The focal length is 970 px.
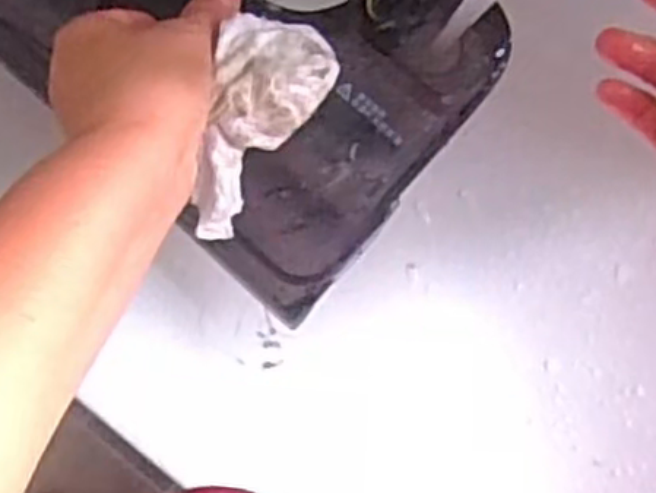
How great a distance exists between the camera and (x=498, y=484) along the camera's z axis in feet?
1.825

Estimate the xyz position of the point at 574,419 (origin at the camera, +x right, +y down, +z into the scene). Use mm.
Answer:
(140, 98, 568)

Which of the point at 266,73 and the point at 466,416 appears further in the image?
the point at 466,416

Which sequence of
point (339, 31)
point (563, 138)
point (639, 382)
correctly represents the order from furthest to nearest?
point (563, 138) → point (639, 382) → point (339, 31)

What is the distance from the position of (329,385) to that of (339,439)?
33mm

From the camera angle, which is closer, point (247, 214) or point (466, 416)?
point (247, 214)

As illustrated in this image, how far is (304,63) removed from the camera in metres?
0.422

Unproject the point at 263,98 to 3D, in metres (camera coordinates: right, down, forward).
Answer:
(-0.028, -0.065, 0.426)

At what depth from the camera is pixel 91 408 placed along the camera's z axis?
501 millimetres

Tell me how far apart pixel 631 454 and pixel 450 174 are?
0.203 meters

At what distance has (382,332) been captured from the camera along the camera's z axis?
0.610 meters

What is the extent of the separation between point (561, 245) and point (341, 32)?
226 millimetres

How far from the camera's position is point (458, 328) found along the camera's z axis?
2.004 ft

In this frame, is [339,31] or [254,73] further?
[339,31]

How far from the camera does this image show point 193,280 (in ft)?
1.905

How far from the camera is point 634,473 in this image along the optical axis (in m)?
0.540

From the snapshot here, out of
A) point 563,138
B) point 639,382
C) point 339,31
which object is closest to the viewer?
point 339,31

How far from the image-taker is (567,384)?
580 mm

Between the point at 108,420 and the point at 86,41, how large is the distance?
20.4 centimetres

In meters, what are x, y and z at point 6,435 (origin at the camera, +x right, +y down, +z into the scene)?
(-0.106, 0.062, 0.314)

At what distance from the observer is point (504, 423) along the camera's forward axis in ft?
1.883

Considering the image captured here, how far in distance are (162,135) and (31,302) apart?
0.089 metres

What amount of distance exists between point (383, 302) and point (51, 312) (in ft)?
1.053
